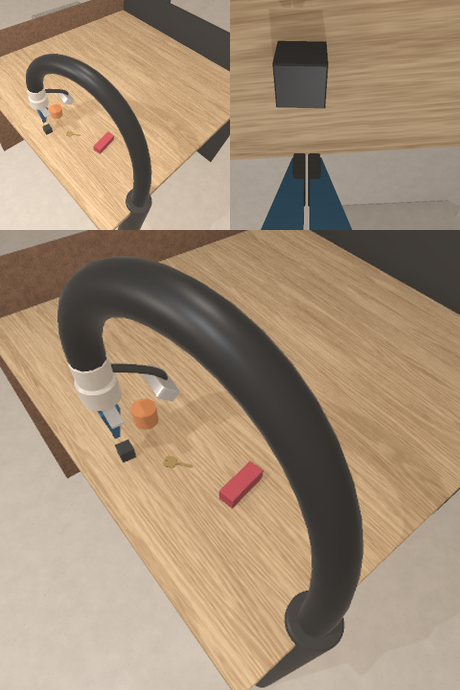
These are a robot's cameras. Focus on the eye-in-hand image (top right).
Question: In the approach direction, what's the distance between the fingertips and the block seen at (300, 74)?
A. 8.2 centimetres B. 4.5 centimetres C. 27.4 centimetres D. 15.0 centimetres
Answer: B

